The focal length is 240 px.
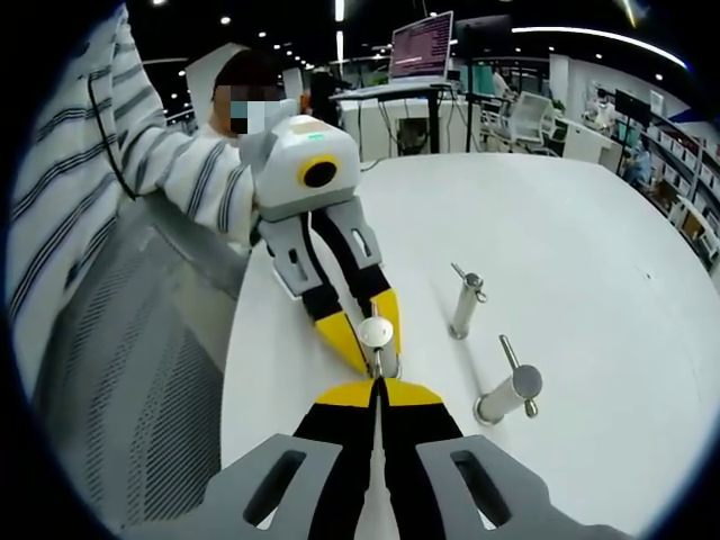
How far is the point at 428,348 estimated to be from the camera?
0.602 feet

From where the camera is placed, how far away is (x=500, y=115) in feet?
5.666

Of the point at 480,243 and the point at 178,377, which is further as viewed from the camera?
the point at 480,243

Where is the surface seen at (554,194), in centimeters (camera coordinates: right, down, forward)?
(36.2, -16.2, 35.0)

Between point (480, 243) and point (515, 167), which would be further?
point (515, 167)

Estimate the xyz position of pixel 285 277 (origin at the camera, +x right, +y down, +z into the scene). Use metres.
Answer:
(-0.058, 0.001, 0.155)

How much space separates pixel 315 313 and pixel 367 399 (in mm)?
79

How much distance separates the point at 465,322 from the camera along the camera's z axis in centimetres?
17.2

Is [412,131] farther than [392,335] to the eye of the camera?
Yes

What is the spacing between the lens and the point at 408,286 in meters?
0.233

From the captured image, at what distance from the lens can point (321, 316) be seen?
153mm

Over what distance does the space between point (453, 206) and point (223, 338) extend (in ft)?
1.170

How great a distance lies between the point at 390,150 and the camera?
6.051 feet

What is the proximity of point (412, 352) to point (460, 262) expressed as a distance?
0.389 feet

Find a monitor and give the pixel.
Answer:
(422, 46)

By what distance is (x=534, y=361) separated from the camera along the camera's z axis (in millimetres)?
157

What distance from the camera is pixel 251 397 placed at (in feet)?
0.538

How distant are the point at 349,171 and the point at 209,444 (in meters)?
0.275
